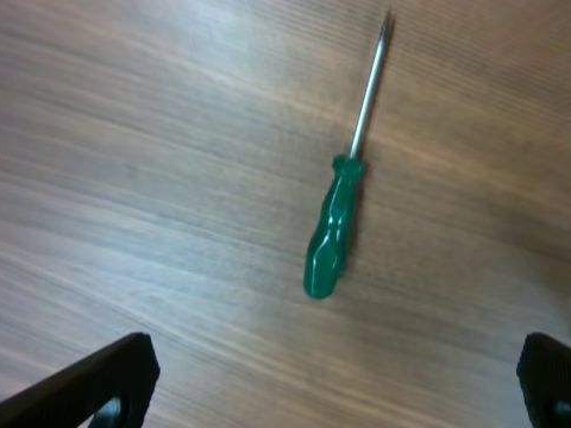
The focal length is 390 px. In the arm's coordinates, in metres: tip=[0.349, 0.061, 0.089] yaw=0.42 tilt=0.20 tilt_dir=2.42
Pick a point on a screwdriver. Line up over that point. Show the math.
Screwdriver: pixel (328, 244)
Where the gripper would land: (357, 225)
Gap right in the image ≈ -0.013 m
Gap up in the image ≈ -0.004 m
Image right, in the arm's axes = (cos(yaw), sin(yaw)) = (cos(0.42), sin(0.42)) = (0.913, 0.408)
Image up, in the arm's axes = (-sin(yaw), cos(yaw)) = (-0.408, 0.913)
Move = gap right × image right + gap up × image up = -0.013 × (0.913, 0.408) + (-0.004) × (-0.408, 0.913) = (-0.010, -0.009) m
New position = tip + move = (0.349, 0.061) + (-0.010, -0.009) = (0.339, 0.052) m
Distance to move = √((-0.010)² + (-0.009)²) = 0.013 m
Lined up already (within 0.02 m)? 0.013 < 0.02, so yes
